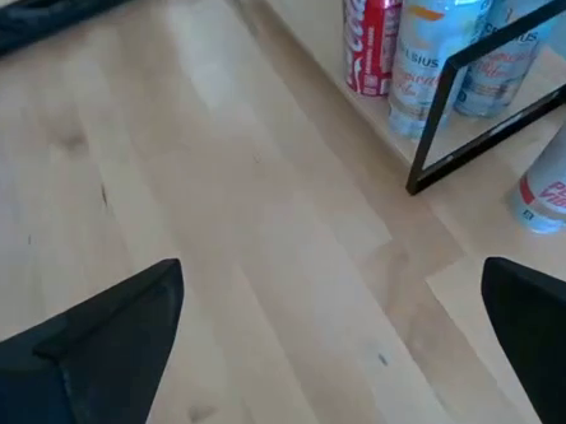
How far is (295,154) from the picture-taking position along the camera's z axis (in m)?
0.447

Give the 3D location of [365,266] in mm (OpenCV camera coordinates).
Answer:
(77, 51, 386)

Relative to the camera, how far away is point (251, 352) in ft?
1.202

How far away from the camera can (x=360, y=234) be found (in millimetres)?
400

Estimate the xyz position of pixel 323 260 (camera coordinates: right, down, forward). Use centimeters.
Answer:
(3.8, 4.6, 39.3)

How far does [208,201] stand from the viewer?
0.435 meters

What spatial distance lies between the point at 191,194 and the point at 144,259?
0.082 metres

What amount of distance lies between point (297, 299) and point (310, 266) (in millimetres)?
33

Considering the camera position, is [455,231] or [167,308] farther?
[455,231]

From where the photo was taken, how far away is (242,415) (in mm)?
346

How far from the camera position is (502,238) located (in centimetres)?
38.0

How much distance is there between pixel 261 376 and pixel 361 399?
8.5 centimetres

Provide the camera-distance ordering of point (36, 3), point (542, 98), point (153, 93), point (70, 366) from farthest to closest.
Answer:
1. point (36, 3)
2. point (153, 93)
3. point (542, 98)
4. point (70, 366)

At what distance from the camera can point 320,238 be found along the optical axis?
0.403 metres

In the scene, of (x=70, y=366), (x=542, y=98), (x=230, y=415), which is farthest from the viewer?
(x=542, y=98)

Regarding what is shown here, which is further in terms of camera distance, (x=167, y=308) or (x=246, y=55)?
(x=246, y=55)

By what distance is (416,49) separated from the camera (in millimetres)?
292

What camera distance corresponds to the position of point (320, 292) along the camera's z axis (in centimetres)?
38.1

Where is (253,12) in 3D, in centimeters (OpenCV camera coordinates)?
(-4.0, -26.6, 55.0)

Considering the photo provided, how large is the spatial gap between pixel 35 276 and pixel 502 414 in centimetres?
44.6

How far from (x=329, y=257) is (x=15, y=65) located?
1.639ft

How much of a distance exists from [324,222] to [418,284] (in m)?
0.105
